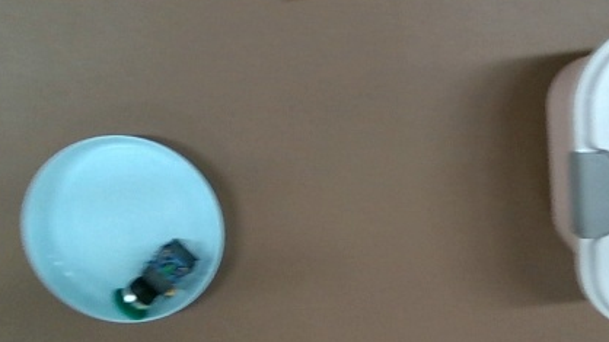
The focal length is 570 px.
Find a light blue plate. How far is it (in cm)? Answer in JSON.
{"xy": [114, 197], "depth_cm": 54.3}
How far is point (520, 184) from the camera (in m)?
0.566
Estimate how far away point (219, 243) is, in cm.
54.5
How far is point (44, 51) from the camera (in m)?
0.520
